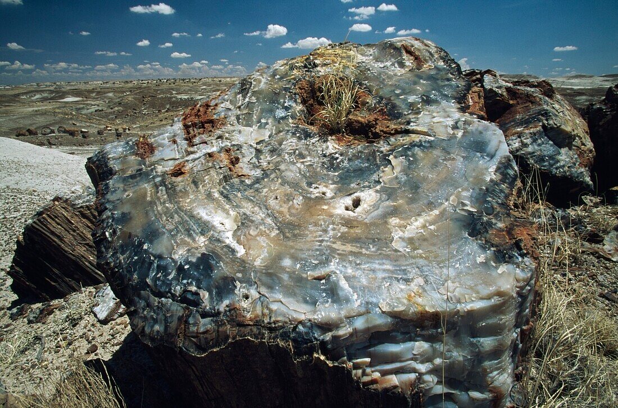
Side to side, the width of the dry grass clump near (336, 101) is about 0.4 ft.
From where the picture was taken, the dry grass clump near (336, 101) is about 4.8 ft away.
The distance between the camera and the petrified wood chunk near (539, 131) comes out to 5.6 ft.
